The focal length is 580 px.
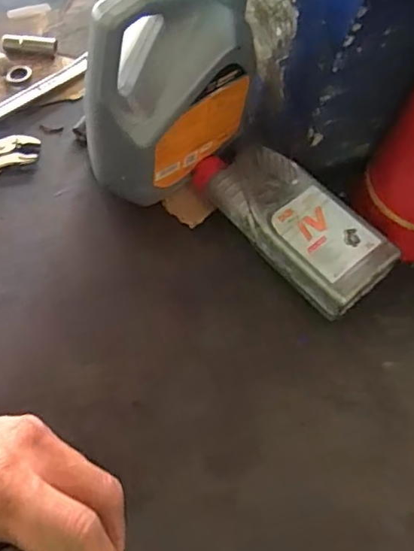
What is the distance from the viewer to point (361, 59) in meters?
0.558

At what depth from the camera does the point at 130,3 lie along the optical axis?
0.476m

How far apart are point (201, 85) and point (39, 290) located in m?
0.291

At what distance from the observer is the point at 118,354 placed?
0.628 meters

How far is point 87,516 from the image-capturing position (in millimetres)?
263

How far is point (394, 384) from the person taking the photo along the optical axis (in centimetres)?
65.5

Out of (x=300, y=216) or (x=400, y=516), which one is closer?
(x=400, y=516)

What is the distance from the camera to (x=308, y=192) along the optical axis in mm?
683

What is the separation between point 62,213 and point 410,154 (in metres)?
0.392

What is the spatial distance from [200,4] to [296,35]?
0.414 ft

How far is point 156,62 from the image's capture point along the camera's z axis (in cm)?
54.4

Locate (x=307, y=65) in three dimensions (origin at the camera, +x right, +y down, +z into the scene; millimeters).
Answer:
(104, -218, 590)

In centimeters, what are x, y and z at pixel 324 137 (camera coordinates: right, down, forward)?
(13.4, -16.1, 67.0)

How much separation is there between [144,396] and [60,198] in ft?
0.860

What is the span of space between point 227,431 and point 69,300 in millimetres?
215

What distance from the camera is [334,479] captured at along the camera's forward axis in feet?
1.983

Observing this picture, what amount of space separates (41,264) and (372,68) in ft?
1.359

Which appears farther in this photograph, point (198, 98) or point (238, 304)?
point (238, 304)

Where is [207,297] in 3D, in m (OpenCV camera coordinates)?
(-0.001, 0.022, 0.669)

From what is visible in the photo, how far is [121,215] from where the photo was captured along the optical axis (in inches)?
27.69

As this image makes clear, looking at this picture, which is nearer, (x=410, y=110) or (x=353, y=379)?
(x=410, y=110)
